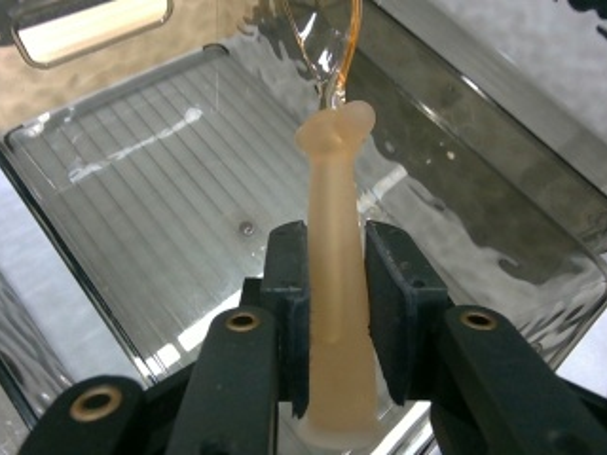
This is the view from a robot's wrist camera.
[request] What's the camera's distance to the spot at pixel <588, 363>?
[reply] ~223 millimeters
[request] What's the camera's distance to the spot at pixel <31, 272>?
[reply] ~197 millimeters
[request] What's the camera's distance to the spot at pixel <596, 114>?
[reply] ~298 millimeters
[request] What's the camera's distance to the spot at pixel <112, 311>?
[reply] ~194 millimeters
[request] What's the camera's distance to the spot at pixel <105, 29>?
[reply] ~227 millimeters
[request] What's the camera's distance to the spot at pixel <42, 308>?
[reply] ~191 millimeters
